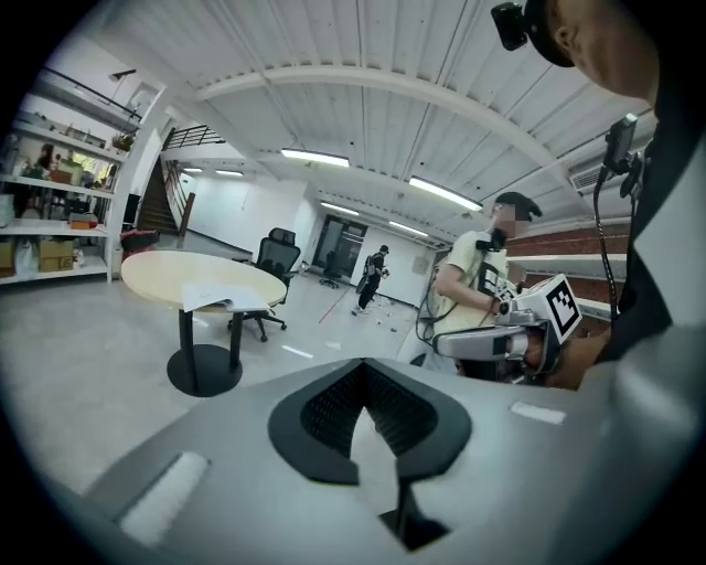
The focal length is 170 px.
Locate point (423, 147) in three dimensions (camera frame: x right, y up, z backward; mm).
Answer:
(923, 1848, -1863)

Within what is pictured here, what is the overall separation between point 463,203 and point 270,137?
3.710 m

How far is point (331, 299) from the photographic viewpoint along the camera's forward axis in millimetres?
3932

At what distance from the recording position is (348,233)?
4.982 meters

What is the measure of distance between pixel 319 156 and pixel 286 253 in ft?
5.491

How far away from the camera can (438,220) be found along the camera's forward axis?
13.818 feet

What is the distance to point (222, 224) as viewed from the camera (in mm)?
4438

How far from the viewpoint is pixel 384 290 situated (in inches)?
205.33

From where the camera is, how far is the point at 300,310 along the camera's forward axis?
2.665 metres

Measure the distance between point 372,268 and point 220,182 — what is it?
5868mm

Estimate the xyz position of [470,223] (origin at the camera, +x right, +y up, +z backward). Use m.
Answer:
(2.834, 1.414, -3.564)

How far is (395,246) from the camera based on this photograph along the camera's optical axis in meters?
5.093

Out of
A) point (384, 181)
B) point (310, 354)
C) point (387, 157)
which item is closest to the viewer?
point (310, 354)

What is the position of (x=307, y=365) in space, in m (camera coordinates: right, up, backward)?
(-0.468, -0.817, -1.452)

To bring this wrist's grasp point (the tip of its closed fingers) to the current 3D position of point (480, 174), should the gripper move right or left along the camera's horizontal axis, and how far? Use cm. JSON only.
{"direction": "right", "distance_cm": 181.8}

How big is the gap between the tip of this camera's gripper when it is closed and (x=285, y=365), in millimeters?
1561

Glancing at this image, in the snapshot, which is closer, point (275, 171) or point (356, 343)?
point (356, 343)

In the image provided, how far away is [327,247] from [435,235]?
338.8cm

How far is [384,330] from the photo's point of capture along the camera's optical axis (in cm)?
308.0

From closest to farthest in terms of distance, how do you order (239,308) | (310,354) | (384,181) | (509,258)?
(239,308) < (310,354) < (509,258) < (384,181)

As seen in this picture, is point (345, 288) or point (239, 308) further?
point (345, 288)

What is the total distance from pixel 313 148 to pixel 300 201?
188.2cm

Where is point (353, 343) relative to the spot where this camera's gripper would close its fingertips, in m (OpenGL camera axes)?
(-0.047, -0.818, -2.086)

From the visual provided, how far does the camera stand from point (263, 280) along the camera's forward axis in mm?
1040

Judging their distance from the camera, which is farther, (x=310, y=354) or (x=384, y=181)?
(x=384, y=181)

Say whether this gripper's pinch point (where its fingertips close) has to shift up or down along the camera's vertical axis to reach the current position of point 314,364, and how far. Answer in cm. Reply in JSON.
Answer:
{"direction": "down", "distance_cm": 77.9}

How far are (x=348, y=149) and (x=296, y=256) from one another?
6.956ft
